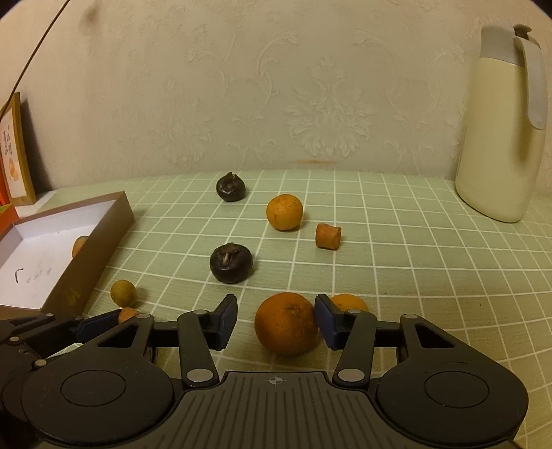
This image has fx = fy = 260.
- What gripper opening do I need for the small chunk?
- roughly 2.5 centimetres
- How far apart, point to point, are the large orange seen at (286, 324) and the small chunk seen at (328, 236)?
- It's about 11.4 centimetres.
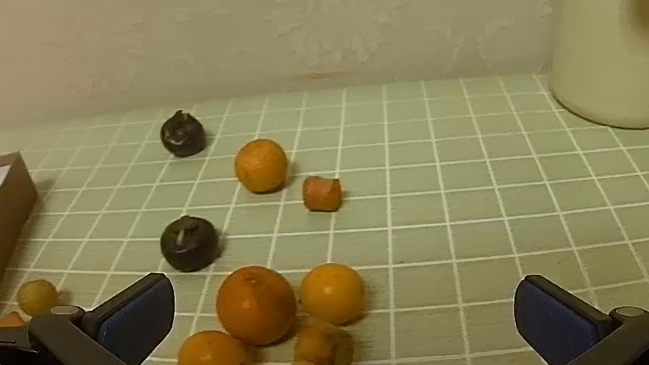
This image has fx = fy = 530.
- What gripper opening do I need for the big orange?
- roughly 4.3 centimetres
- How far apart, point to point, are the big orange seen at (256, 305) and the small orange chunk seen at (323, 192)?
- It's about 11.2 centimetres.
